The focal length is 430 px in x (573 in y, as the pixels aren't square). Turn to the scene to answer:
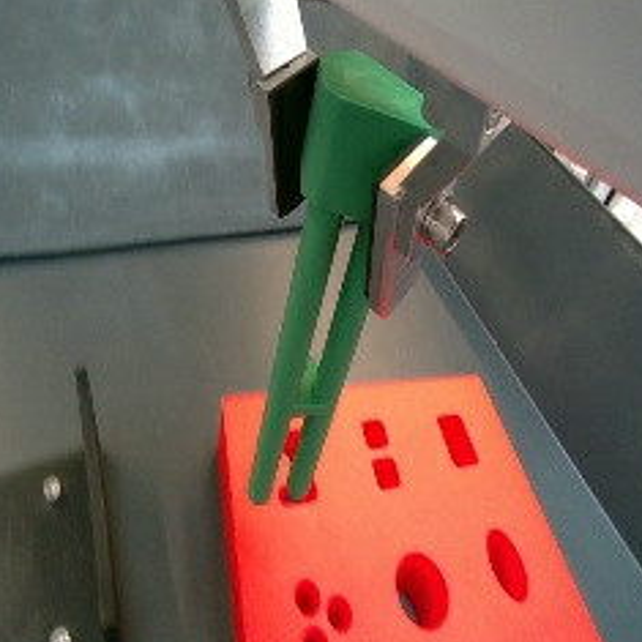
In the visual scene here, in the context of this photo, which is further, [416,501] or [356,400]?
[356,400]

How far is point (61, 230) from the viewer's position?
398 millimetres

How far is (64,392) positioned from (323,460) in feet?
0.689

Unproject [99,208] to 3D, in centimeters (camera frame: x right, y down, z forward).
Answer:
(-21.6, -8.2, 41.2)

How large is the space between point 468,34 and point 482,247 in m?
0.478

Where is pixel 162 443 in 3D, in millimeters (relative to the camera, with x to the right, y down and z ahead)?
(-124, 72, 332)

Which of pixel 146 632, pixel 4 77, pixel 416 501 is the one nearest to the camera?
pixel 146 632

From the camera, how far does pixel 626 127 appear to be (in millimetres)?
54

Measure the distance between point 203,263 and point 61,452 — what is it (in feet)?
0.628

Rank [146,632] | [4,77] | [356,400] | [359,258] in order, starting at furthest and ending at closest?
[4,77]
[356,400]
[146,632]
[359,258]

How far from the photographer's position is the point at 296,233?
0.509 metres

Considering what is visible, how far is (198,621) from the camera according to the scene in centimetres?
27.5

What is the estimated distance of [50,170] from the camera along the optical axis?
15.49 inches

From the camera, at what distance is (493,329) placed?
494mm

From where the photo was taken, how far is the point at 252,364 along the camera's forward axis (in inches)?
15.45

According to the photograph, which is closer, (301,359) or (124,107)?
(301,359)

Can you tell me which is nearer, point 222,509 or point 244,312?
point 222,509

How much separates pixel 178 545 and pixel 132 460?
62 millimetres

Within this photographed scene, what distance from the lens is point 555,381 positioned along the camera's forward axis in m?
0.438

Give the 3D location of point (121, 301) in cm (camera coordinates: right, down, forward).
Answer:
(-18.5, -1.3, 39.3)

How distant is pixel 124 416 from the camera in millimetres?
335

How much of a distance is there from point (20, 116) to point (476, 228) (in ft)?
1.582

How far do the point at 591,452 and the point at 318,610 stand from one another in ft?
1.022
